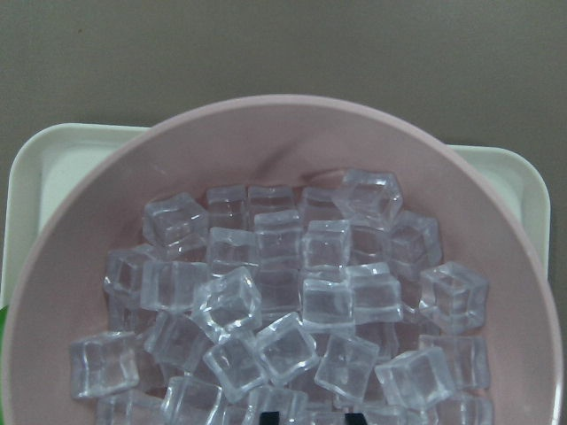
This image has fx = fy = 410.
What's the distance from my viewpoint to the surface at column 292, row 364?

Approx. 17.7 centimeters

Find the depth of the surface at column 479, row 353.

Approx. 17.9 centimeters

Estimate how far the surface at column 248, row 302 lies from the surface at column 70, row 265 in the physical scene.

Approx. 7.3 centimeters

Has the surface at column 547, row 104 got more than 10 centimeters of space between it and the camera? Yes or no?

Yes

